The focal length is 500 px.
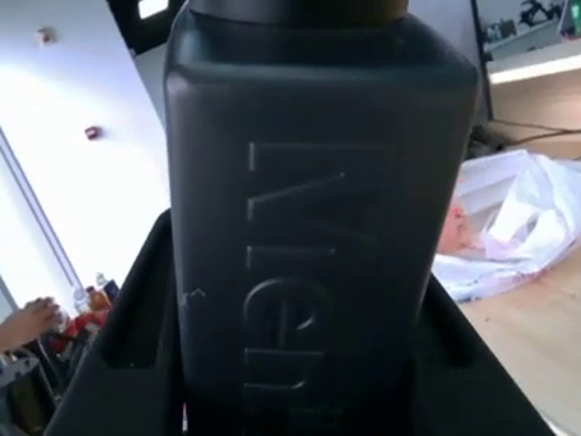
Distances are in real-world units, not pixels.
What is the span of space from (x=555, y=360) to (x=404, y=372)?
0.43 metres

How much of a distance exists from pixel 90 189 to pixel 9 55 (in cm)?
101.7

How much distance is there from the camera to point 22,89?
10.564 feet

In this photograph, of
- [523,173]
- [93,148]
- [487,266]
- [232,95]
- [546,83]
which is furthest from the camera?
[93,148]

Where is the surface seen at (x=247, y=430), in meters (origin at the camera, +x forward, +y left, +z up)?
(0.083, 0.007, -0.036)

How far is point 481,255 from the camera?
2.251 feet

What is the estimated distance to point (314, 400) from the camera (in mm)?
80

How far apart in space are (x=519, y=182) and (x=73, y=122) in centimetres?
322.9

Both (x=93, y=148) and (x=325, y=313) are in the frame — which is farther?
(x=93, y=148)

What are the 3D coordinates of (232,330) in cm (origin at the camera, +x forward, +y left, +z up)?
(7.2, 0.9, -1.6)

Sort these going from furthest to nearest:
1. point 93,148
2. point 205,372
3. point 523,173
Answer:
point 93,148, point 523,173, point 205,372

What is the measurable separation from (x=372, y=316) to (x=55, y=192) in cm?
371.6

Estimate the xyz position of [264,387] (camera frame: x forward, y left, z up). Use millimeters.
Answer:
(78, 4, -27)

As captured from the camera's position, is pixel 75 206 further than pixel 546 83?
Yes

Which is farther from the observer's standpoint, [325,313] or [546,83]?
[546,83]

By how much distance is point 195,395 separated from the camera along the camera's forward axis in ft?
0.26

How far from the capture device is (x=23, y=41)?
3.16 meters

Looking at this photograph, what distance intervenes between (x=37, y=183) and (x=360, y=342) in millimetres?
3748

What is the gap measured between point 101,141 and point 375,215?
3602 mm

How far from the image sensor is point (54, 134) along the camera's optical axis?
331.8 cm

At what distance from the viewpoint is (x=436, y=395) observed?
76mm

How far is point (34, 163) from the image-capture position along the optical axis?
10.948ft

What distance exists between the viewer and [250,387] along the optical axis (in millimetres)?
78
